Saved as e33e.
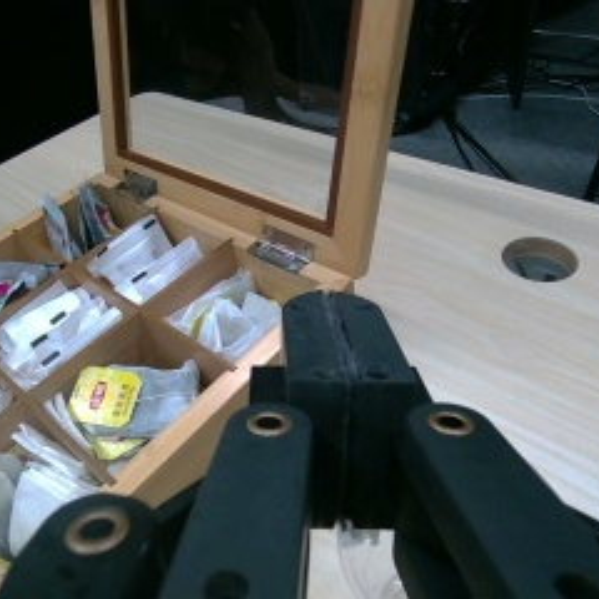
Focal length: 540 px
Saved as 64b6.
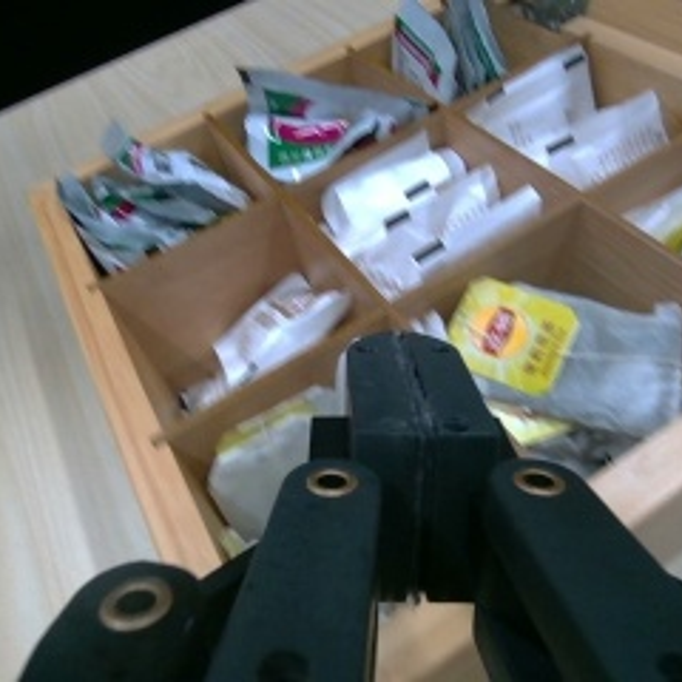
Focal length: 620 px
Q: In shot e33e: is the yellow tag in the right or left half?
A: Left.
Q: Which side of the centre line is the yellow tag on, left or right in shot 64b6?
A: Right.
